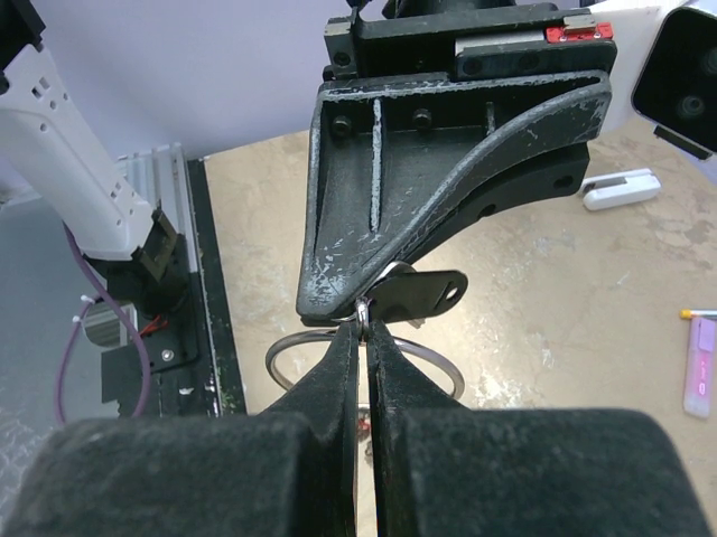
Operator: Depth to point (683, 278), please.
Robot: 21.7 inches
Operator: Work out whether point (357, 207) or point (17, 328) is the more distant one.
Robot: point (17, 328)
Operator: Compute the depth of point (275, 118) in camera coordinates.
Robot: 29.4 inches
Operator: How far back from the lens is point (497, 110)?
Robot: 5.9 inches
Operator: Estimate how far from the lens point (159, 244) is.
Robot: 18.7 inches
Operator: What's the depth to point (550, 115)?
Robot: 5.5 inches
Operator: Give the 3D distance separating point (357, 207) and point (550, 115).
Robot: 2.7 inches
